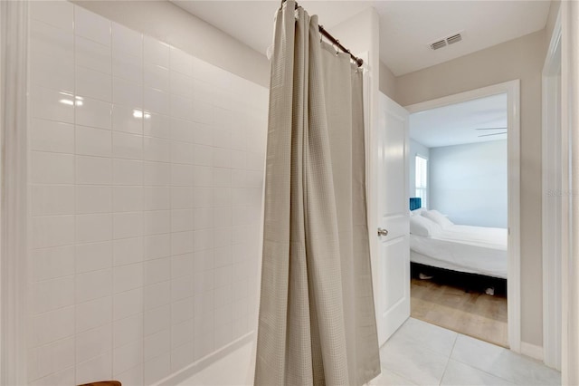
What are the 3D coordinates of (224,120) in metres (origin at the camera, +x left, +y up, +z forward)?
(0.48, 0.54, 1.82)

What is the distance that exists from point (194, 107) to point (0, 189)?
1382 mm

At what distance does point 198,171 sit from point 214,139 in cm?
26

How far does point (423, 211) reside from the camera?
15.2 feet

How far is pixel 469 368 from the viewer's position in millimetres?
1734

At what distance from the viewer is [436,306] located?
266 cm

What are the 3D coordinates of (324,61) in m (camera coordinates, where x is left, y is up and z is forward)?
(-0.17, 0.64, 1.21)

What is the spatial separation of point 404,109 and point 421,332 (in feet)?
6.69

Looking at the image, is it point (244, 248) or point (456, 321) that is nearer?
point (244, 248)

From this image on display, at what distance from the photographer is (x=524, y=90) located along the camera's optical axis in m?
1.87

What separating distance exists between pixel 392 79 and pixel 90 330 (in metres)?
2.98

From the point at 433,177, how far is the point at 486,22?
499cm

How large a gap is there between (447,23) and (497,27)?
0.39 meters

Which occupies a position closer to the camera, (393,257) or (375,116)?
(375,116)

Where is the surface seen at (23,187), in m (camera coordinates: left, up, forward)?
(0.47, 0.01, 0.43)

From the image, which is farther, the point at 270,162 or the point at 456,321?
the point at 456,321

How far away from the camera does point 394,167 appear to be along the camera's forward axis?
6.94 ft

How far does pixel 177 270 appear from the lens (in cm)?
156

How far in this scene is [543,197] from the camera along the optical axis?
1761mm

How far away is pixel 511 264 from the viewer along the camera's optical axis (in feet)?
6.23

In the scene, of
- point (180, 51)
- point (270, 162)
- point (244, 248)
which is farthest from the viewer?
point (244, 248)

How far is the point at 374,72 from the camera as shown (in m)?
1.67

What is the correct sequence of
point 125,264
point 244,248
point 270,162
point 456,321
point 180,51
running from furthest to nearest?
point 456,321 → point 244,248 → point 180,51 → point 125,264 → point 270,162
